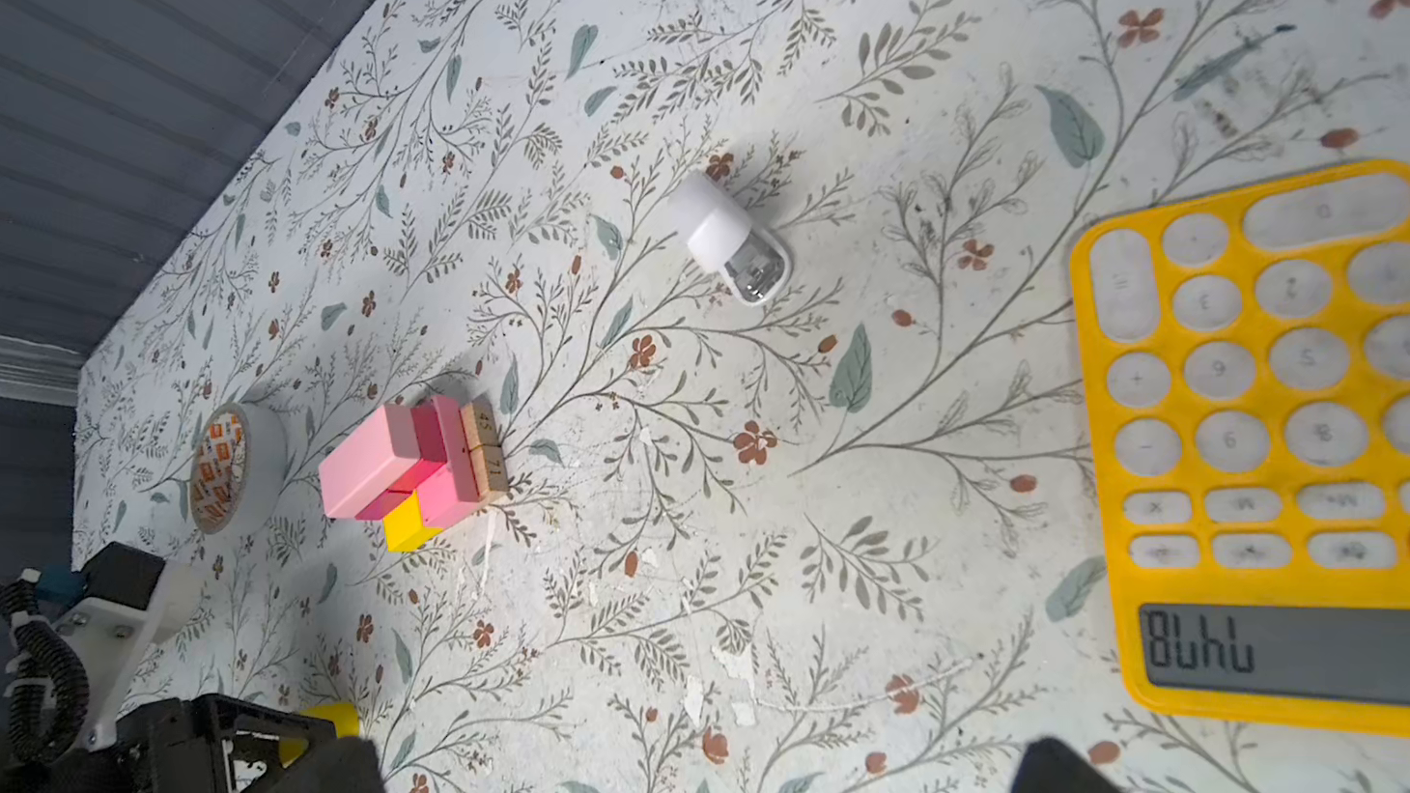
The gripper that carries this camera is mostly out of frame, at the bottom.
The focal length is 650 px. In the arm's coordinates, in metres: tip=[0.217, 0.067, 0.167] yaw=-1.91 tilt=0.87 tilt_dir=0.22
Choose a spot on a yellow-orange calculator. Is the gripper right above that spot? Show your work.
Yellow-orange calculator: at (1310, 438)
Going straight down, the gripper lands at: (937, 653)
Gap right in the picture: about 0.104 m
Gap up in the picture: about 0.057 m
Picture right, in the arm's axes = (cos(yaw), sin(yaw)) = (cos(-1.91), sin(-1.91)) = (-0.333, -0.943)
Picture up, in the arm's axes = (-sin(yaw), cos(yaw)) = (0.943, -0.333)
Move = gap right * picture right + gap up * picture up = 0.104 * (-0.333, -0.943) + 0.057 * (0.943, -0.333) = (0.019, -0.117) m
New position = tip + move = (0.217, 0.067) + (0.019, -0.117) = (0.236, -0.050) m
Length of the move = sqrt(0.019^2 + (-0.117)^2) = 0.119 m
Lined up (within 0.02 m)? 0.119 >= 0.02, so no
